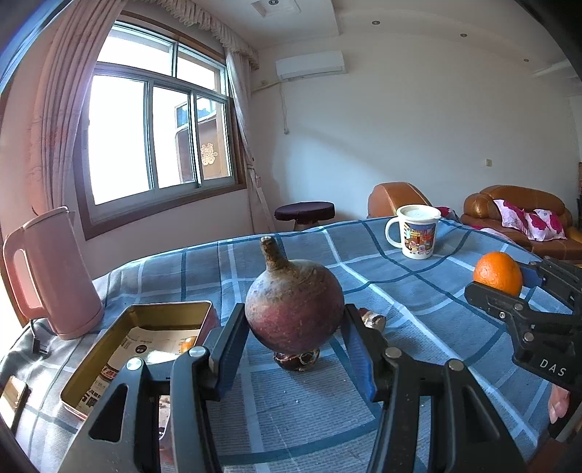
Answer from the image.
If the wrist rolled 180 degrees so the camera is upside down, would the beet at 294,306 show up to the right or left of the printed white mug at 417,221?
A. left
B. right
B
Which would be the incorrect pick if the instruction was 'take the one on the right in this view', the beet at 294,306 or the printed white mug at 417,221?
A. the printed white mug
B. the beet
B
